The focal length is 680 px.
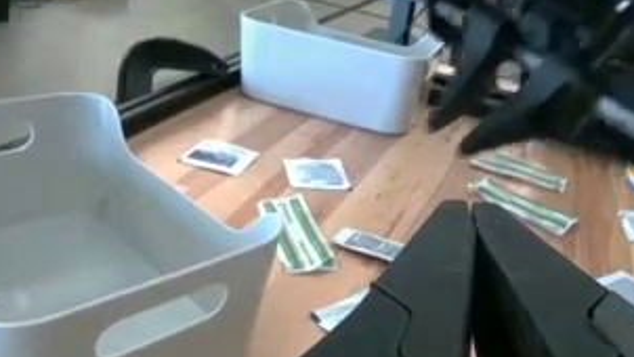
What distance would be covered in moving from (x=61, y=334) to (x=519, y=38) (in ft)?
0.982

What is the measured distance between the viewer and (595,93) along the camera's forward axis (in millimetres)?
372

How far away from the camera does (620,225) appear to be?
0.546 metres

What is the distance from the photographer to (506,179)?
603mm

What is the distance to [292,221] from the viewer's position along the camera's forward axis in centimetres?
49.1

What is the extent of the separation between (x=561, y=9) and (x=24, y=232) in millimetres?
349

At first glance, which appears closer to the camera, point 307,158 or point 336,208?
point 336,208

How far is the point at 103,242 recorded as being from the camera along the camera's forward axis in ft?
1.433

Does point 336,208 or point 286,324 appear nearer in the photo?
point 286,324

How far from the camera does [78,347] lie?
0.265 m

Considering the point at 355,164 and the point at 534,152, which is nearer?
the point at 355,164

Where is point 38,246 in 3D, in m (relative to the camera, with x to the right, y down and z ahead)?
(-0.160, 0.039, 0.428)

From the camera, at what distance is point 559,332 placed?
0.064 m

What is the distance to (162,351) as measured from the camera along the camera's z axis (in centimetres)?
31.2

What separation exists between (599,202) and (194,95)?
389 mm

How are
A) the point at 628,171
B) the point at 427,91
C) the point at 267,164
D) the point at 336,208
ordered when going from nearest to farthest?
the point at 336,208 < the point at 267,164 < the point at 628,171 < the point at 427,91

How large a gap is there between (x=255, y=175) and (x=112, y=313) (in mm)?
287

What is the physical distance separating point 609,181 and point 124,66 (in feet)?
1.563

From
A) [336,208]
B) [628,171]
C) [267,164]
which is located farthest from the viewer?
[628,171]

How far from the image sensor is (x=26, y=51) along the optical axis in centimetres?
319.2

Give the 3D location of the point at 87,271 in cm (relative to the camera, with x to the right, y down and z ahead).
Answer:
(-12.7, 5.2, 41.2)

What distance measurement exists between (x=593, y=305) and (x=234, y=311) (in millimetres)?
275

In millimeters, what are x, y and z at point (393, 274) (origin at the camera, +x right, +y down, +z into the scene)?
(9, 11, 79)
